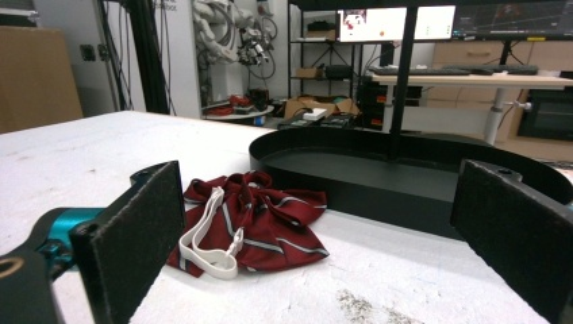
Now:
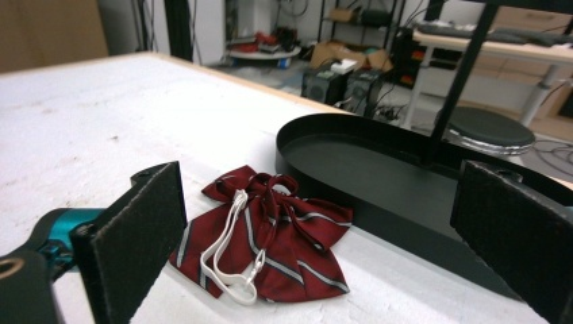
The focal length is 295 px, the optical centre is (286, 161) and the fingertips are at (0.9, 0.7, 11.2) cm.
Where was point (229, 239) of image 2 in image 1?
[207, 226]
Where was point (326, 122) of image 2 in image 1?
[296, 136]
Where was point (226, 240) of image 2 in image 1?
[205, 226]
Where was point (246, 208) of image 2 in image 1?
[224, 203]
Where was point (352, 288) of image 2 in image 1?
[332, 253]
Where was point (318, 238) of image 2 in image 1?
[294, 215]
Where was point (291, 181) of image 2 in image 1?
[265, 176]
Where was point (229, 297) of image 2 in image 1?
[209, 275]
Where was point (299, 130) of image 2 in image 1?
[271, 145]
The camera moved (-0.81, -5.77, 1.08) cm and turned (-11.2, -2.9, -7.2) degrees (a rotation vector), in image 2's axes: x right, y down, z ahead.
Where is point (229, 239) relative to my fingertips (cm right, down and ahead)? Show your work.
Same point in image 1: (207, 226)
Lens distortion: small
Without the rotation = (207, 226) rotated by (11.2, 2.9, 7.2) degrees = (221, 158)
Disparity in y = 158 - 239 = -81 px
Pixels from centre = 158 - 161 = -3 px
Depth = (focal length · move down - pixels from centre · move ahead) / disparity = (295 · (-5.77) - (-3) · 1.08) / (-81) = (-1702.15 - (-3.24)) / (-81) = -1698.91 / (-81) = 21.0 cm
Right of the camera = (x - centre x) · depth / focal length = (229 - 286) · 21.0 / 295 = -4.1 cm
Down from the camera = (y - centre y) · depth / focal length = (239 - 161) · 21.0 / 295 = 5.6 cm
From the fingertips = (right, down, depth) - fingertips = (-4.1, 5.6, 21.0) - (0.9, 0.7, 11.2) = (-5.0, 4.9, 9.8) cm
Is that point where the fingertips would close? no
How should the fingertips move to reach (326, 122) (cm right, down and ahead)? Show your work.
Same point in image 1: (296, 136)
Lens distortion: small
Without the rotation = (296, 136) rotated by (11.2, 2.9, 7.2) degrees = (319, 79)
Disparity in y = 79 - 122 = -43 px
Pixels from centre = 79 - 161 = -82 px
Depth = (focal length · move down - pixels from centre · move ahead) / disparity = (295 · (-5.77) - (-82) · 1.08) / (-43) = (-1702.15 - (-88.56)) / (-43) = -1613.59 / (-43) = 37.5 cm
Right of the camera = (x - centre x) · depth / focal length = (326 - 286) · 37.5 / 295 = 5.1 cm
Down from the camera = (y - centre y) · depth / focal length = (122 - 161) · 37.5 / 295 = -5.0 cm
From the fingertips = (right, down, depth) - fingertips = (5.1, -5.0, 37.5) - (0.9, 0.7, 11.2) = (4.2, -5.7, 26.3) cm
Is that point where the fingertips would close? no
